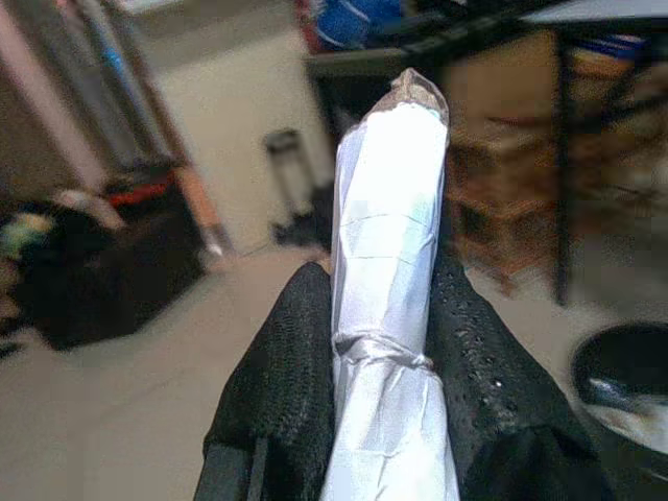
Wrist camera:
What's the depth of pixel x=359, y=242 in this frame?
Around 76 millimetres.
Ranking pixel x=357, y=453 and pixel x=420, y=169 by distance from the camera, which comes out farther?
Pixel x=420, y=169.
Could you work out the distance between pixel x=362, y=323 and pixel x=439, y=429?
Around 19 millimetres.
